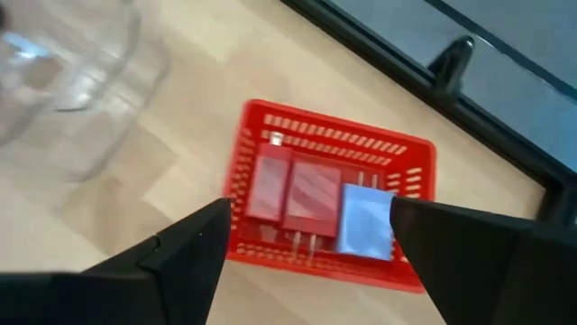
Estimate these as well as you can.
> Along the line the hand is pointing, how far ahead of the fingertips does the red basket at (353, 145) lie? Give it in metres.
0.140m.
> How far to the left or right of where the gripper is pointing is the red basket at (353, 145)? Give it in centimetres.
Right 4.5cm.
